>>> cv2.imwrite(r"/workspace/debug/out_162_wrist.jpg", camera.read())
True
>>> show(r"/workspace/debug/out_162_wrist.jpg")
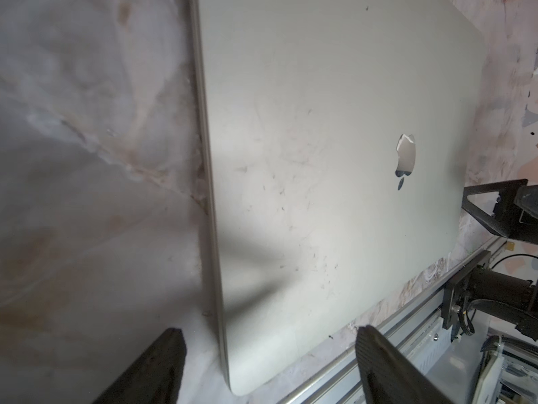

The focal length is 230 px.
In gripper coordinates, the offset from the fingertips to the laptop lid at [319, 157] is 25 millimeters to the right, 58 millimeters up and 55 millimeters forward.
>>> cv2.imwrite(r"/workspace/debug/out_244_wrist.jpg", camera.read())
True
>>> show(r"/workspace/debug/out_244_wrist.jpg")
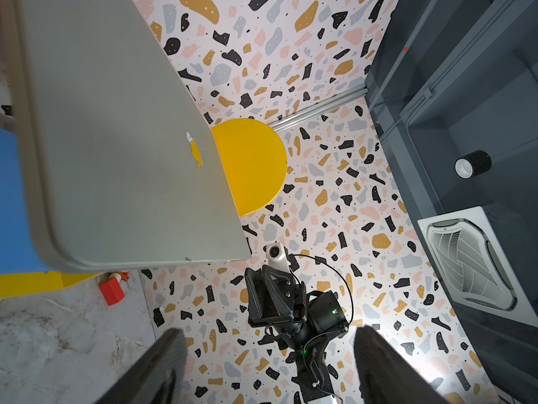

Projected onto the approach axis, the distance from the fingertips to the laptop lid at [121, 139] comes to 43 millimeters.
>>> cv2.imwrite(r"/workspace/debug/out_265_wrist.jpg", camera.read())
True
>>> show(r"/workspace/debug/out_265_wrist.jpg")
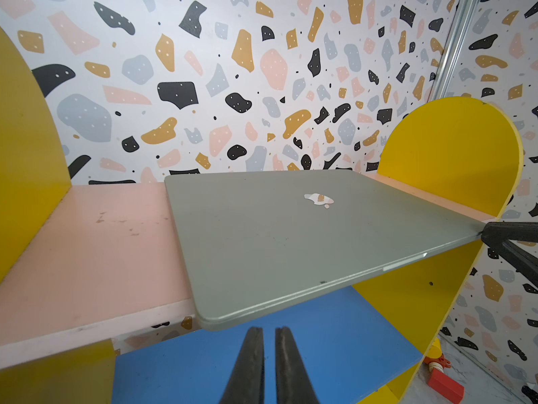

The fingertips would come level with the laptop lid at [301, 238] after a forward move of 83 millimeters.
